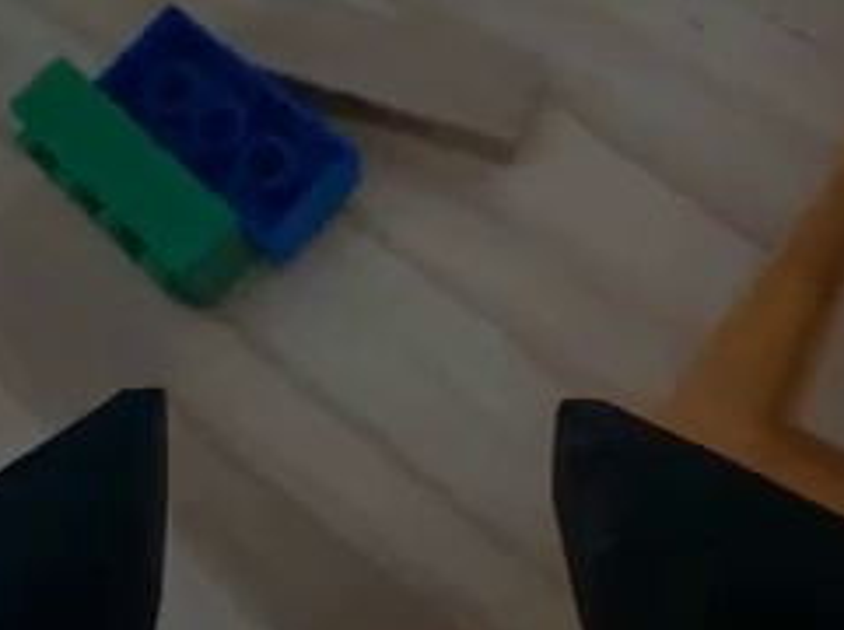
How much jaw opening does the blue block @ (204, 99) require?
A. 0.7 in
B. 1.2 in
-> B. 1.2 in
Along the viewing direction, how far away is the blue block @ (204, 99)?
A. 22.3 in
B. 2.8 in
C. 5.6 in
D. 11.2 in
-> D. 11.2 in
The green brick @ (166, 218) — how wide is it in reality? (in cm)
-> 2.3 cm
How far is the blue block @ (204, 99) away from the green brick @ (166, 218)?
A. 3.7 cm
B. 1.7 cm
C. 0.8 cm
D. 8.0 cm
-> A. 3.7 cm
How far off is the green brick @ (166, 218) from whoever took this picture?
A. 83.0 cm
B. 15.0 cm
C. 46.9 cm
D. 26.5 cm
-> D. 26.5 cm
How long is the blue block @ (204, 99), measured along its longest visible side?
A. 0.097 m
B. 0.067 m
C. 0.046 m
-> B. 0.067 m
